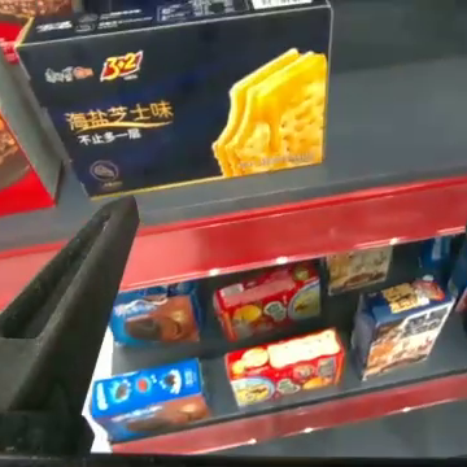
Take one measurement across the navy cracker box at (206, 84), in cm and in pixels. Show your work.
Physical span ≈ 15.3 cm
Endpoints: (45, 109), (326, 67)
Apparent span = √((326 − 45)² + (109 − 67)²) = 284 px
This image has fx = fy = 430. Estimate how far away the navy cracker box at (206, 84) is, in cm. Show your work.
Depth = focal length × physical span / apparent span = 430 × 15.3 / 284 = 23.2 cm
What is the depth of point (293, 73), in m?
0.23
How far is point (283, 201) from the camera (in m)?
0.27
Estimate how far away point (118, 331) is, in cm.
60.8
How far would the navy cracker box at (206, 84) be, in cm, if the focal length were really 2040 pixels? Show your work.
Depth = focal length × physical span / apparent span = 2040 × 15.3 / 284 = 109.9 cm
